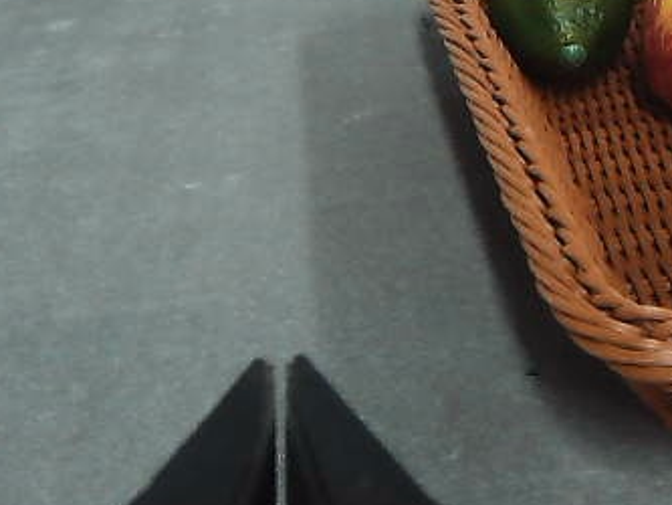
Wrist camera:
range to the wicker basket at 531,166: 256 millimeters.
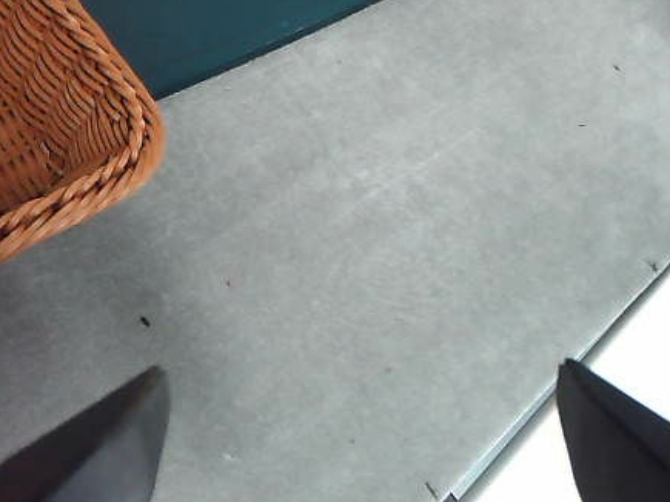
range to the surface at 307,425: 336 millimeters.
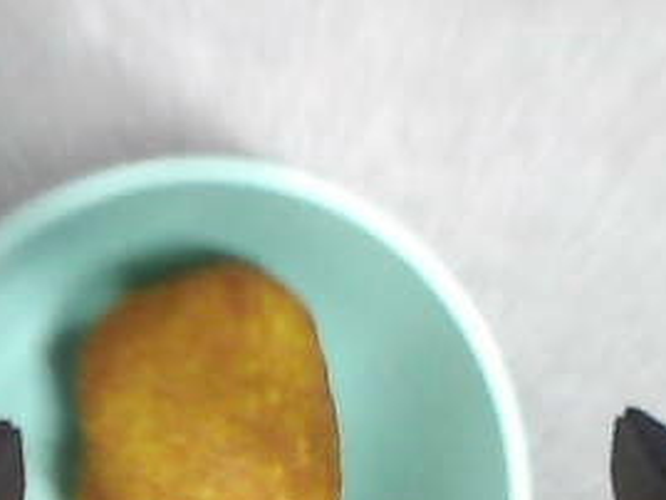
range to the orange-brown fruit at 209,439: 215 millimeters.
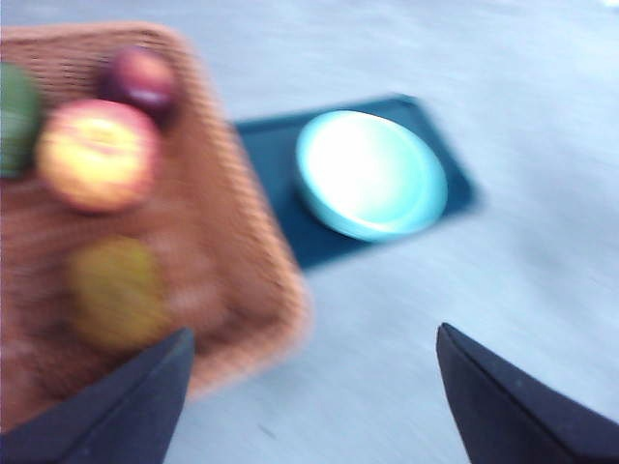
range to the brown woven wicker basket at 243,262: 316 millimeters.
